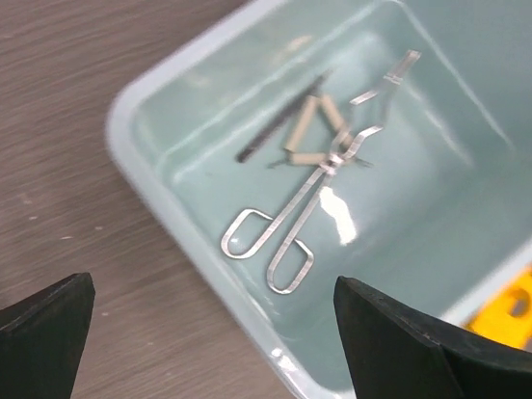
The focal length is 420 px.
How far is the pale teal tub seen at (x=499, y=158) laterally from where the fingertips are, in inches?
right: 9.7 inches

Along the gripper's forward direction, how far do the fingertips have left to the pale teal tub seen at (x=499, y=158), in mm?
195 millimetres

